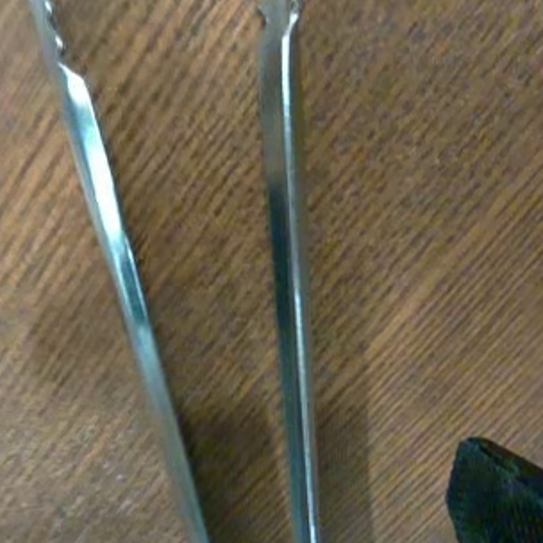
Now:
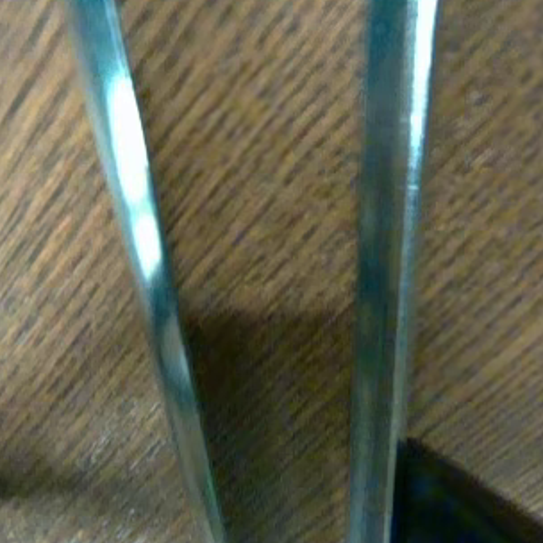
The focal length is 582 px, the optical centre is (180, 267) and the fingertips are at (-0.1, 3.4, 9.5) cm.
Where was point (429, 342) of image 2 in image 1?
[332, 324]
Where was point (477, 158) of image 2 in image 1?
[346, 190]
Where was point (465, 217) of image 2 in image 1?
[343, 231]
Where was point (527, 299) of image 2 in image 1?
[396, 288]
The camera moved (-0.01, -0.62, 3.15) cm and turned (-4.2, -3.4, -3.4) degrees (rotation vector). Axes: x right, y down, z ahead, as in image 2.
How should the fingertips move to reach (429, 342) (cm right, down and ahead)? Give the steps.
In image 1: (332, 324)
Lens distortion: small
Corrected for the turn = (332, 324) rotated by (4.2, 3.4, 3.4) degrees = (366, 292)
Shift in x = 366 - 429 = -63 px
Pixels from centre = 366 - 180 = 186 px
Depth = (focal length × move right - pixels from centre × move ahead) / shift = (582 × (-0.01) - 186 × 3.15) / (-63) = (-5.82 - 585.9) / (-63) = -591.72 / (-63) = 9.4 cm
Right of the camera = (x - centre x) × depth / focal length = (429 - 180) × 9.4 / 582 = 4.0 cm
Down from the camera = (y - centre y) × depth / focal length = (342 - 267) × 9.4 / 582 = 1.2 cm
Offset = (right, down, depth) - fingertips = (4.0, 1.2, 9.4) - (-0.1, 3.4, 9.5) = (4.1, -2.2, -0.1) cm
Between the fingers? no
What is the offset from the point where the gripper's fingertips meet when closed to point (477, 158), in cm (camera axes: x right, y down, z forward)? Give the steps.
In image 1: (346, 190)
Lens distortion: small
Corrected for the turn = (346, 190) rotated by (4.2, 3.4, 3.4) degrees = (392, 156)
Shift in x = 392 - 477 = -85 px
Pixels from centre = 392 - 180 = 212 px
Depth = (focal length × move right - pixels from centre × move ahead) / shift = (582 × (-0.01) - 212 × 3.15) / (-85) = (-5.82 - 667.8) / (-85) = -673.62 / (-85) = 7.9 cm
Right of the camera = (x - centre x) × depth / focal length = (477 - 180) × 7.9 / 582 = 4.0 cm
Down from the camera = (y - centre y) × depth / focal length = (158 - 267) × 7.9 / 582 = -1.5 cm
Offset = (right, down, depth) - fingertips = (4.0, -1.5, 7.9) - (-0.1, 3.4, 9.5) = (4.1, -4.9, -1.6) cm
Between the fingers? no
